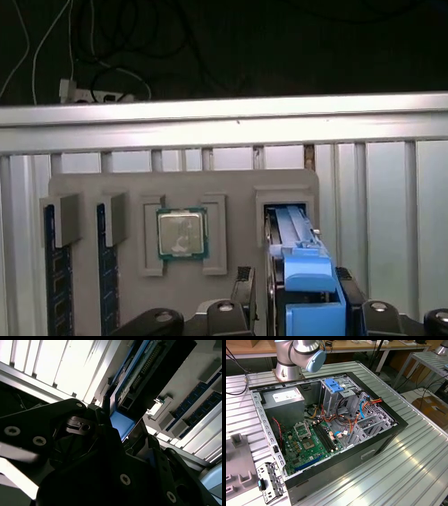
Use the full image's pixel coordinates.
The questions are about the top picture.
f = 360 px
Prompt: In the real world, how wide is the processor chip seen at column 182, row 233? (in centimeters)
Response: 3.7

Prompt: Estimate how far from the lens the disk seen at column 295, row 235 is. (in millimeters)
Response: 178

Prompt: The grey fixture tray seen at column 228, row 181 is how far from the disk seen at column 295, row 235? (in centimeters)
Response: 10.4

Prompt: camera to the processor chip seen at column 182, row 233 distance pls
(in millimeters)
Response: 257

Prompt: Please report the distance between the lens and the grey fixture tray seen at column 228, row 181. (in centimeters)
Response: 27.0

